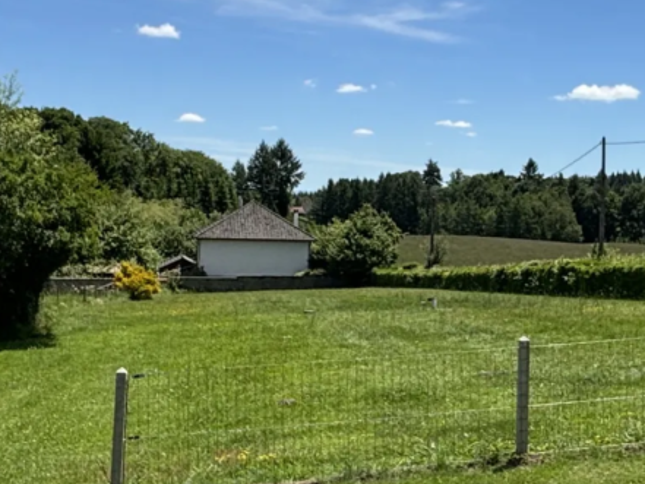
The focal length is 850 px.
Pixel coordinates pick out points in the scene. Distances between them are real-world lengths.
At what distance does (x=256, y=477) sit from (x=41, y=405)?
5.76 m

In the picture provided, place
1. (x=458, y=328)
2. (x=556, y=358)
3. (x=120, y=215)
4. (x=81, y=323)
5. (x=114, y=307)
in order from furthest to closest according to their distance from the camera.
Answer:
(x=120, y=215) → (x=114, y=307) → (x=81, y=323) → (x=458, y=328) → (x=556, y=358)

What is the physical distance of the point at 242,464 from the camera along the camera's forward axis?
7.54 meters

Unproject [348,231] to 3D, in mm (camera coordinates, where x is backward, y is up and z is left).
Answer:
(-51252, 631, -1772)

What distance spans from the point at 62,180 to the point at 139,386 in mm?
10168

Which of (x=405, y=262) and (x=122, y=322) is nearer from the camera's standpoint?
(x=122, y=322)

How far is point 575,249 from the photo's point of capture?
193 feet

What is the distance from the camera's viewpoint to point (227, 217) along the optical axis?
194 feet

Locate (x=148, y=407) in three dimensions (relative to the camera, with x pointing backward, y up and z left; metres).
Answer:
(-10.66, -1.97, 2.02)

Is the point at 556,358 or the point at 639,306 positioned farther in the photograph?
the point at 639,306

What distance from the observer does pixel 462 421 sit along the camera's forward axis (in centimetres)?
846

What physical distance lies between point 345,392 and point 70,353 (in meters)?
9.42

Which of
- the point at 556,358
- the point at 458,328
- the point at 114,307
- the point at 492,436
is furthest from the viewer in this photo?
the point at 114,307

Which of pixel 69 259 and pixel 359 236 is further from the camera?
pixel 359 236

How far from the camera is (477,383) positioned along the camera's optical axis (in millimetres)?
10631

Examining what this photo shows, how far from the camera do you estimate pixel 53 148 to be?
2860cm

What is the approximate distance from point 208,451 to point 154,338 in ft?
40.1

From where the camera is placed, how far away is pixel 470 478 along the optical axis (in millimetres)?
6540

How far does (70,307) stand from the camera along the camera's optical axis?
31653 mm

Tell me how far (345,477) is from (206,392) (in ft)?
16.3

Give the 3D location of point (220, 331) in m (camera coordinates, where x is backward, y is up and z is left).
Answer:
(-20.74, -2.09, 2.31)

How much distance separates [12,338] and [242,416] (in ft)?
42.7

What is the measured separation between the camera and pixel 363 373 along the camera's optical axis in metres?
12.0
